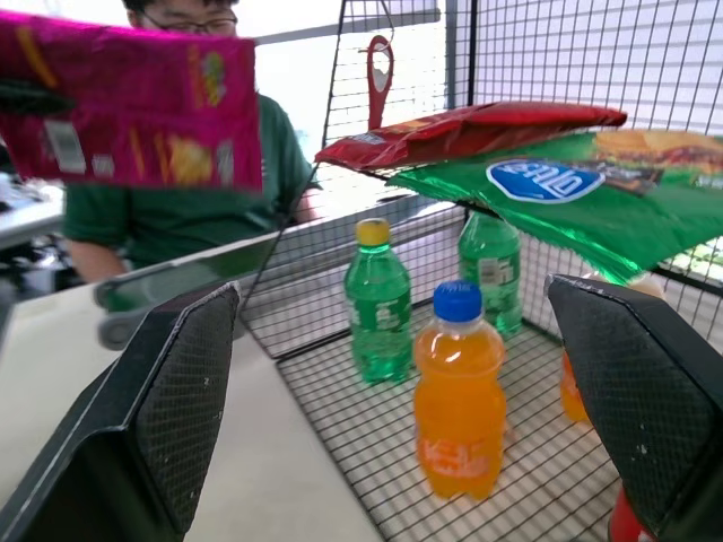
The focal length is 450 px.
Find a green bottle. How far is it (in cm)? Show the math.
Pixel: (377, 285)
Endpoints: (347, 301), (410, 300)
Span in the image = sqrt((410 - 347)^2 + (301 - 300)^2) = 63 px
Real span: about 5.6 cm
Distance = focal length * real span / span in the image = 450 * 5.6 / 63 = 40.0 cm
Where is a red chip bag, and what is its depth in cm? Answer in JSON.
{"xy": [463, 132], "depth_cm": 26.5}
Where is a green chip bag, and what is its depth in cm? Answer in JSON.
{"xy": [628, 198], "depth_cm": 18.3}
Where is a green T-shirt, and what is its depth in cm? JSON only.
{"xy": [159, 225], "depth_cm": 87.6}
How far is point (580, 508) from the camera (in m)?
0.29
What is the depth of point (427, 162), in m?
0.26
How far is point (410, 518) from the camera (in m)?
0.30
